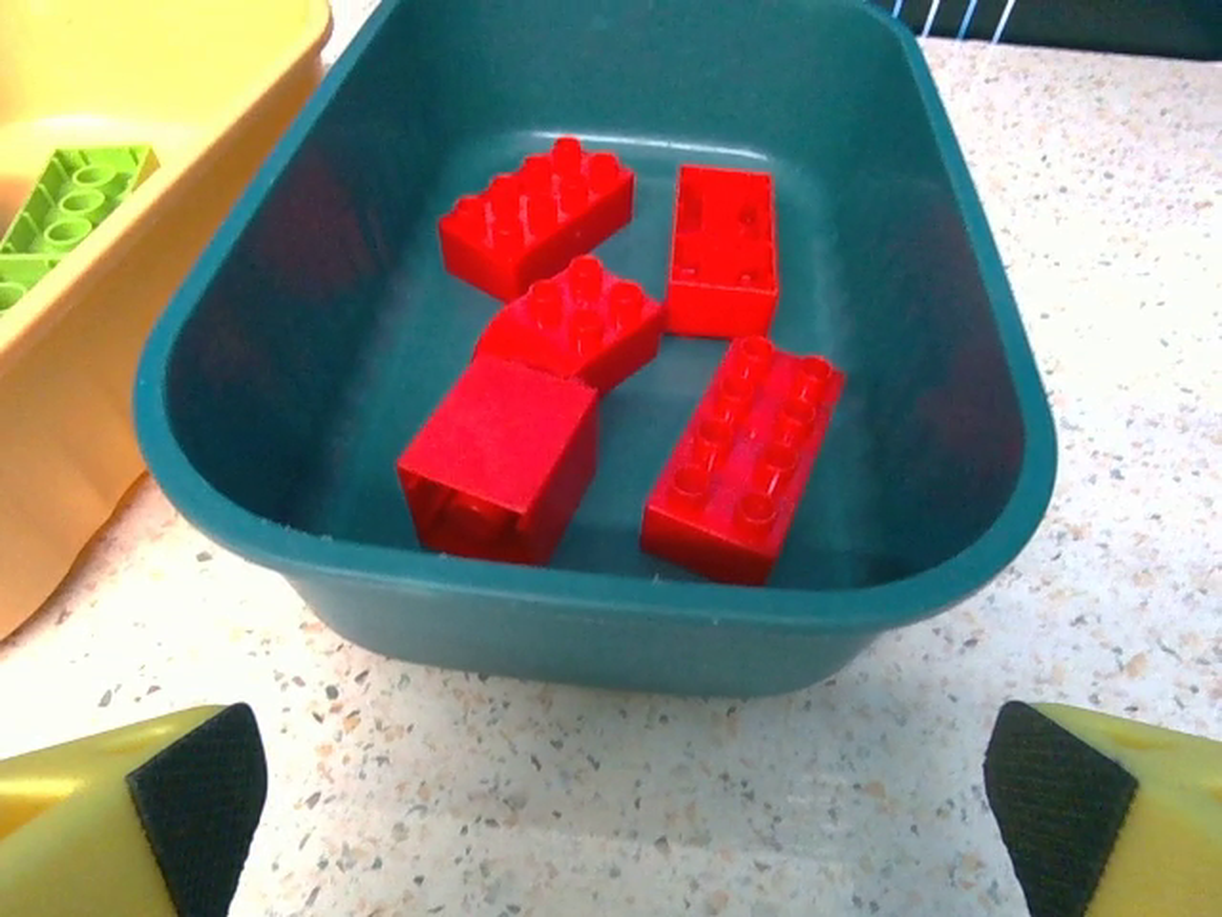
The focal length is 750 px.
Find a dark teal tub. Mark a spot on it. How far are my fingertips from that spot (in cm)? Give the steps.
Where the fingertips would meet: at (624, 744), depth ≈ 9.3 cm
Dark teal tub: at (316, 335), depth ≈ 18.5 cm
Ahead = object depth - fingertip depth = 18.5 - 9.3 = 9.2 cm
Right of the fingertips ≈ -7.5 cm
Down from the fingertips ≈ -6.7 cm
Total distance = sqrt(ahead^2 + right^2 + down^2) = sqrt(9.2^2 + (-7.5)^2 + (-6.7)^2) = 13.6 cm
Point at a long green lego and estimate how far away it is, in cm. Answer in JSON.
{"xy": [86, 182], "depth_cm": 24.9}
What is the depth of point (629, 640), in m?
0.126
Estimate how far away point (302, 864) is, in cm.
14.2
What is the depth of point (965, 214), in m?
0.172
